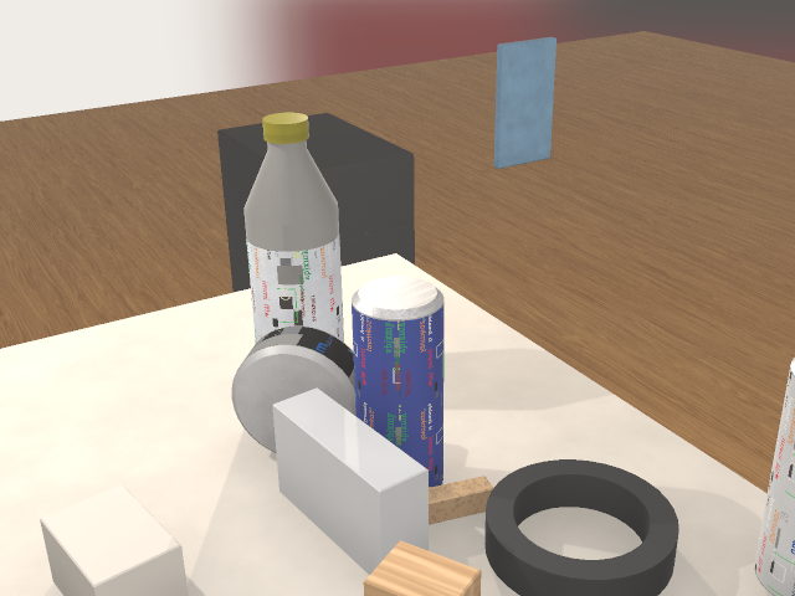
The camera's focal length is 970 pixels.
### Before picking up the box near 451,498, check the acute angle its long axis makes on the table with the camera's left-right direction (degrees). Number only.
19

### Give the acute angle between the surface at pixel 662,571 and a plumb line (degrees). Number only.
1

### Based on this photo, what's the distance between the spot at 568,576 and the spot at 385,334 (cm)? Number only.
15.9

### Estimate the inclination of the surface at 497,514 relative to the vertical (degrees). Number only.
90

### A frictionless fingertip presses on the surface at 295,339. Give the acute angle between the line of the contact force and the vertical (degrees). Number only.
1

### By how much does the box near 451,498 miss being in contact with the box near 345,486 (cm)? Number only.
1.3

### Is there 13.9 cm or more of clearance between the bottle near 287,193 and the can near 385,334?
no

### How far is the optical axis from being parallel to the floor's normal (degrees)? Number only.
65

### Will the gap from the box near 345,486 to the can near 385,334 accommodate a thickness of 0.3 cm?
yes

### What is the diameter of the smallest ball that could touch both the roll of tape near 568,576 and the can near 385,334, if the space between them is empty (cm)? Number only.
3.9

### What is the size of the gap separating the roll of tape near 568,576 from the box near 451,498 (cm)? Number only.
0.4

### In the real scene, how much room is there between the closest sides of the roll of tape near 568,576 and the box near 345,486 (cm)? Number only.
3.4

